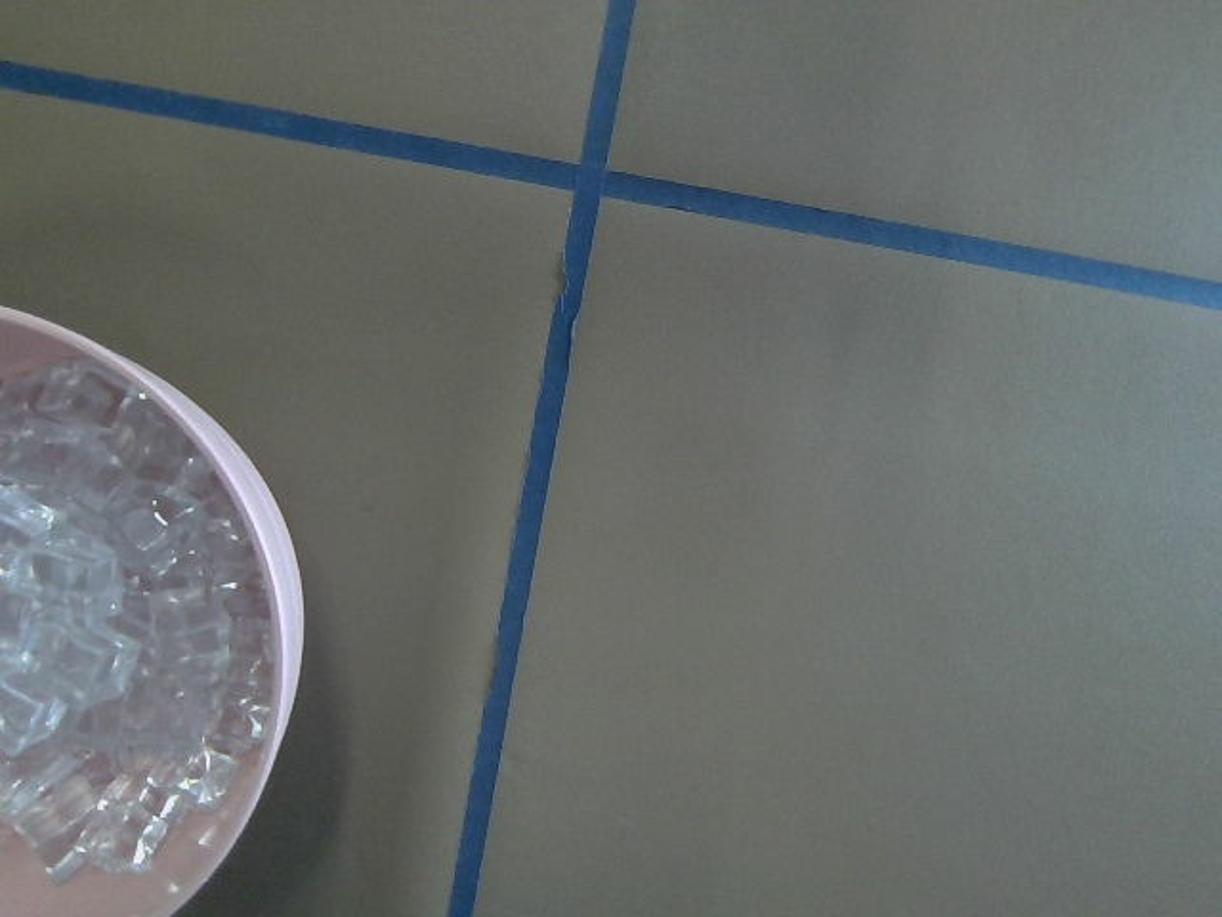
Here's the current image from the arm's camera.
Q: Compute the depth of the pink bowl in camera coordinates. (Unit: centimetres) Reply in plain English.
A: The depth of the pink bowl is 27.6 cm.
